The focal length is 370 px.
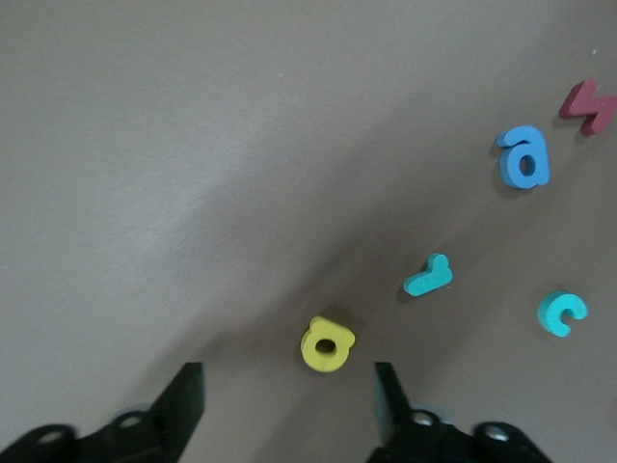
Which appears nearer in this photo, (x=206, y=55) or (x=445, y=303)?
(x=206, y=55)

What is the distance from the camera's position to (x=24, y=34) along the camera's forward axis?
16.9 cm

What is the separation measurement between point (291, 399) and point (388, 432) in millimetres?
87

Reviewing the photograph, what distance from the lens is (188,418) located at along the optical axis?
0.453 ft

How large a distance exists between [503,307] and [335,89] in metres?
0.152

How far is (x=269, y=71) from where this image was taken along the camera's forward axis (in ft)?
0.605

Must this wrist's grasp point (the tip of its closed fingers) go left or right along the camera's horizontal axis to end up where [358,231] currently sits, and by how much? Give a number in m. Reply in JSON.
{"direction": "right", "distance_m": 0.035}

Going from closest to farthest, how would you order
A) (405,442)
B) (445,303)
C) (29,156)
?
(405,442), (29,156), (445,303)

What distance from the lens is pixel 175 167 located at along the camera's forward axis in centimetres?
18.2

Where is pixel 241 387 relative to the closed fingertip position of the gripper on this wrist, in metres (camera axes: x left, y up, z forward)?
(0.026, -0.017, 0.031)

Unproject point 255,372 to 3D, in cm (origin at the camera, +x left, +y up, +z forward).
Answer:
(2.9, -7.2, 19.5)

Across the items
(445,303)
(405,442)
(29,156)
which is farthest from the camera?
(445,303)

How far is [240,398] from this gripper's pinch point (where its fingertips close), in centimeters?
4.7

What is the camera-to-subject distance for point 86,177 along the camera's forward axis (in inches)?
6.98

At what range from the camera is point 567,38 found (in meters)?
0.203

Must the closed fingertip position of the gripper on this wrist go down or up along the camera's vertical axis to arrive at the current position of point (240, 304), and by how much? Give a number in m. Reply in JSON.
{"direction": "up", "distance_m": 0.027}

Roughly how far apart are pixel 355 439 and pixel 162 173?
0.174 m

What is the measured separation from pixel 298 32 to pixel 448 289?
15.6 centimetres

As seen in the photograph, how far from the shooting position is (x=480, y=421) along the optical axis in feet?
0.702

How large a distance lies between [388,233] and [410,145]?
48 mm

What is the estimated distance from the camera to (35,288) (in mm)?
178

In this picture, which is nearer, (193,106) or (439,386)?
(193,106)

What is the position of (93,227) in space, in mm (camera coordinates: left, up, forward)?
(106, 4, 179)

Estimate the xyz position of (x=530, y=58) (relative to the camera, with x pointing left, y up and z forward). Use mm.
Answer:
(-119, 96, 201)

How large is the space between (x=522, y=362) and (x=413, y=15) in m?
0.201

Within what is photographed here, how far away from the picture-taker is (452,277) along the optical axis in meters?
0.205
